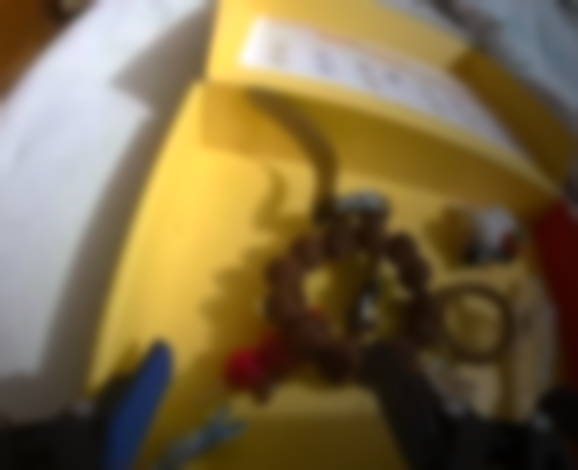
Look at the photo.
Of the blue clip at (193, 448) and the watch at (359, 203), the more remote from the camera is the watch.
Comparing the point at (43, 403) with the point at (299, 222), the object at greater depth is the point at (299, 222).
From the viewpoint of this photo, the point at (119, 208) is 16 cm away.
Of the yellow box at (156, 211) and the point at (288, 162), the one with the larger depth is the point at (288, 162).
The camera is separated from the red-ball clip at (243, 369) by 13 cm.
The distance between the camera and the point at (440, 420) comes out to 7 cm.
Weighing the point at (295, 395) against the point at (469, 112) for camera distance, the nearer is the point at (295, 395).
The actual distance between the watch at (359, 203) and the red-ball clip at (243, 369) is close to 10 cm.
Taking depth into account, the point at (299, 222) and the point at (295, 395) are 10 cm apart.
